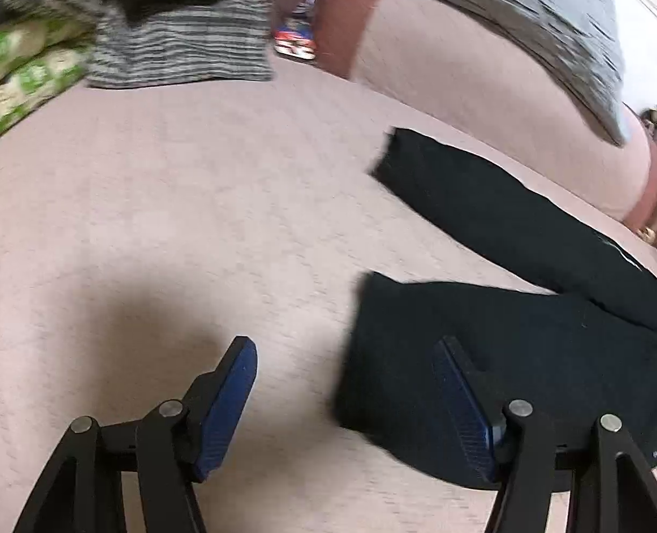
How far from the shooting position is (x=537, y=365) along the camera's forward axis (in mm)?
192

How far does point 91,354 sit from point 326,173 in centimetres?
22.7

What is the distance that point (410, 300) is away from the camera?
207 millimetres

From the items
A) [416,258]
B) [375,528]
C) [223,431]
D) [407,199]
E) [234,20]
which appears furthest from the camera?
[234,20]

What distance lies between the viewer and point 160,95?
0.952 ft

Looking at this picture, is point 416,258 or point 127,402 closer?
point 127,402

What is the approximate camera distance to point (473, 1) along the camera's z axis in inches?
14.10

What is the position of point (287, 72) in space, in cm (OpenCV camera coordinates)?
(-6.1, -26.7, 40.1)

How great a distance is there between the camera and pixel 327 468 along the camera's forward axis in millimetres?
141

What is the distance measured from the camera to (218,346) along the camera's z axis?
165mm

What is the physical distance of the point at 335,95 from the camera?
0.394 m

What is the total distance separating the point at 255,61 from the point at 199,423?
1.422 ft

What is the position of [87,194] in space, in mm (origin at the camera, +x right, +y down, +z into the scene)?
(-175, -50, 190)

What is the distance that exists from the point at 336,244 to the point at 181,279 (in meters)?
0.108

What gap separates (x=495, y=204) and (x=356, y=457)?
27.7 centimetres

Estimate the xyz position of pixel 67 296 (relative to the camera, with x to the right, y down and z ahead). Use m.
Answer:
(-0.150, 0.019, 0.146)

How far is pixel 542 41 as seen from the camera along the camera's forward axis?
0.354m

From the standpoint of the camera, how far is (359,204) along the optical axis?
265 mm

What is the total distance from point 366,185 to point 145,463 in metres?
0.267

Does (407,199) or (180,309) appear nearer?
(180,309)

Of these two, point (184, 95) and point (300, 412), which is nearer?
point (300, 412)

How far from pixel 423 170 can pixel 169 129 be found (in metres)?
0.244

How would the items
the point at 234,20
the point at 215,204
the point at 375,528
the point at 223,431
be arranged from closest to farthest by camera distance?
the point at 223,431 → the point at 375,528 → the point at 215,204 → the point at 234,20
